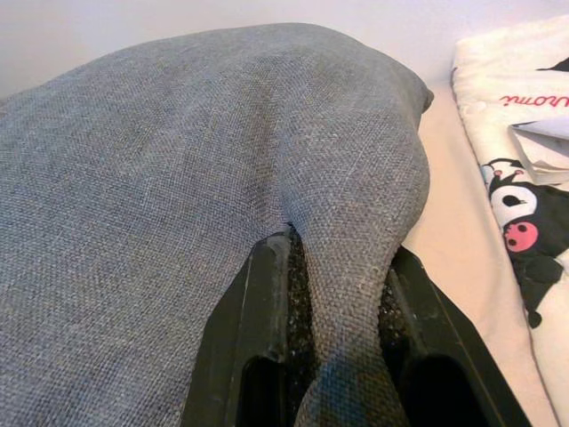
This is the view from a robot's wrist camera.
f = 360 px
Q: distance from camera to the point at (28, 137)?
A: Somewhere near 131 millimetres.
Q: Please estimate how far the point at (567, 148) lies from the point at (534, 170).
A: Somewhere around 58 millimetres.
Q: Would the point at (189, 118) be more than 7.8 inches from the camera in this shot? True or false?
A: false
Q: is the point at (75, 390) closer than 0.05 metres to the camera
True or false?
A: false
